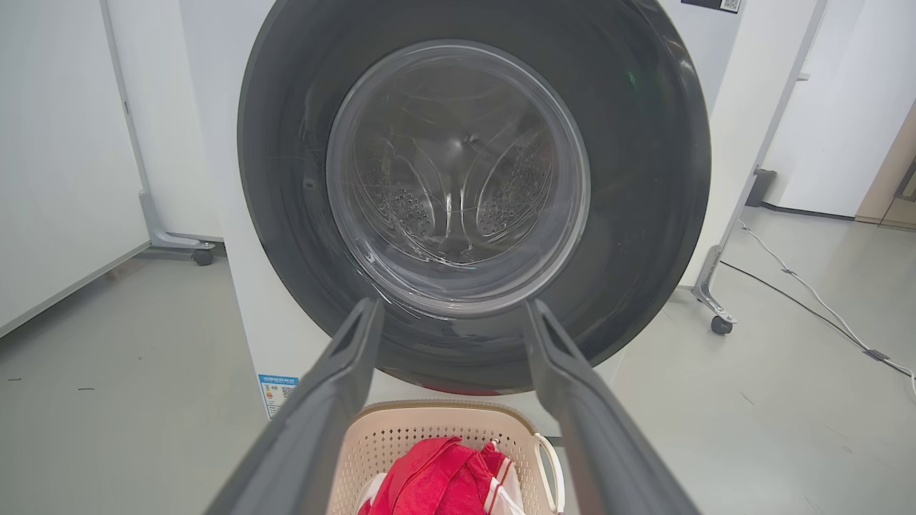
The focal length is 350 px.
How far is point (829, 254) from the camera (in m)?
1.721
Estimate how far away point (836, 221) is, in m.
2.390
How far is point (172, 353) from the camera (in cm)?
72.8
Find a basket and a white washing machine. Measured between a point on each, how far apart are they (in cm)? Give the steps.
Basket: pixel (392, 424), depth ≈ 49.9 cm
White washing machine: pixel (456, 144), depth ≈ 42.2 cm
Difference in the image plane ≈ 38.3 cm
Depth difference = 49.9 − 42.2 = 7.7 cm
Total distance = √(difference in the image plane² + depth difference²) = √(38.3² + 7.7²) = 39.1 cm
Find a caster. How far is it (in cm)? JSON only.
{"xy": [720, 326], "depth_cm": 96.8}
